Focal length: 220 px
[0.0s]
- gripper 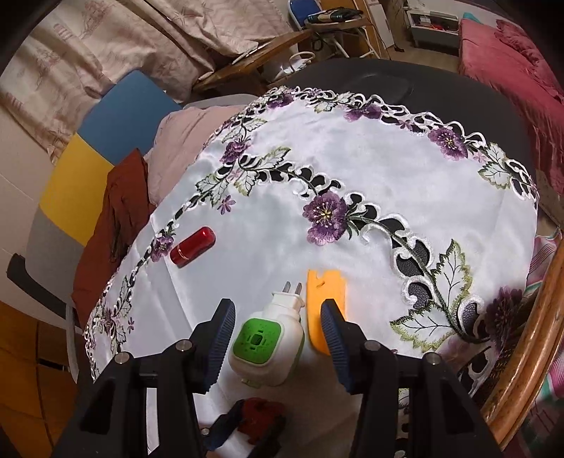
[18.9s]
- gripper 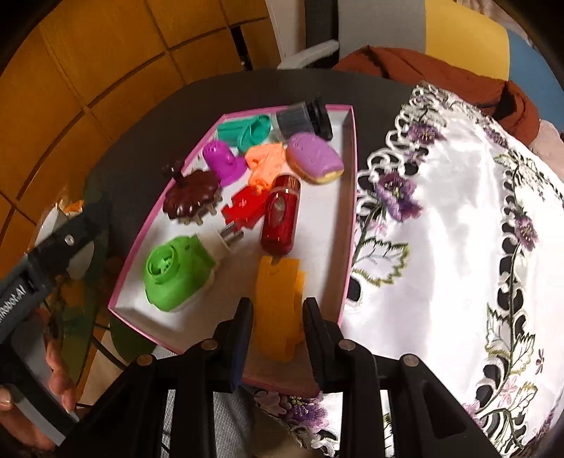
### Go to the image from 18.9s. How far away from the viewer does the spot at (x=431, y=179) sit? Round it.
0.18 m

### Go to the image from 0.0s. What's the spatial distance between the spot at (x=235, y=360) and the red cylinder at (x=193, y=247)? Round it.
0.17 m

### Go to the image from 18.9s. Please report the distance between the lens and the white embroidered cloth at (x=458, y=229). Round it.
0.15 m

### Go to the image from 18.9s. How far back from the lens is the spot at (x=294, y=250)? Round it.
0.17 m

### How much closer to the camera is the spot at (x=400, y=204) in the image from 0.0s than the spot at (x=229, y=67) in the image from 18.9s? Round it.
0.61 m

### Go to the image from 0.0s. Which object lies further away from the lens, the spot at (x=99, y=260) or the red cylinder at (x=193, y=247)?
the spot at (x=99, y=260)

